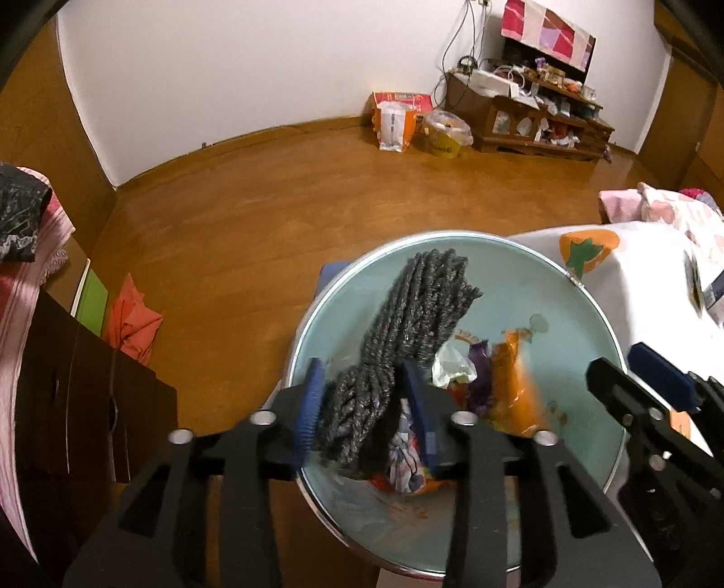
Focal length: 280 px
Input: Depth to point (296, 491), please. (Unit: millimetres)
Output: 577 millimetres
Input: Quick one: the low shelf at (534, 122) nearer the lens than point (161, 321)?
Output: Nope
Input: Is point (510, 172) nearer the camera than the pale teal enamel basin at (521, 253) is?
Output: Nope
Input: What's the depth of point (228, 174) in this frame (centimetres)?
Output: 131.5 centimetres
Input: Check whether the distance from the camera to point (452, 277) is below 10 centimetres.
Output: Nope
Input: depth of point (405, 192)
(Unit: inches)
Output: 46.7 inches
